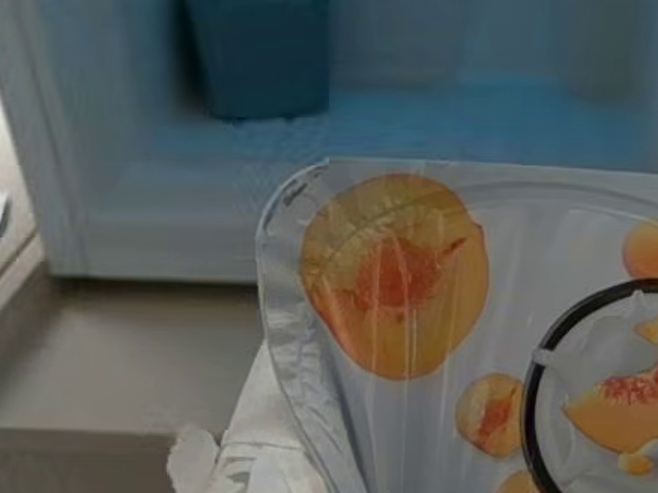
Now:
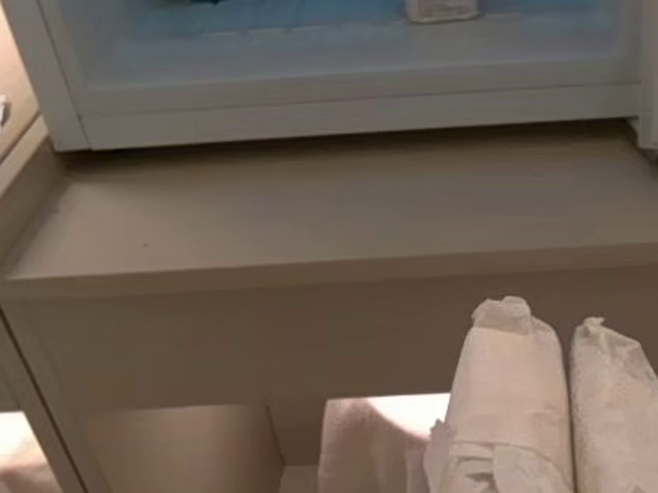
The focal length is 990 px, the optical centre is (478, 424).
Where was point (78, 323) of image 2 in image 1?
[54, 473]
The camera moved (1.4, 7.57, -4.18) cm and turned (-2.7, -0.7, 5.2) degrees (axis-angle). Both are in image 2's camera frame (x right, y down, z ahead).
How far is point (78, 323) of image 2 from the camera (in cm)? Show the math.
In image 1: (54, 473)
Lens distortion: small
Without the rotation = (54, 473) rotated by (2.7, 0.7, -5.2) degrees = (73, 464)
Shift in y = 464 - 323 = 141 px
Pixels from centre = 464 - 424 = 40 px
Depth = (focal length * move down - pixels from centre * move ahead) / shift = (990 * 7.57 - 40 * (-4.18)) / 141 = (7494.3 - (-167.2)) / 141 = 7661.5 / 141 = 54.3 cm
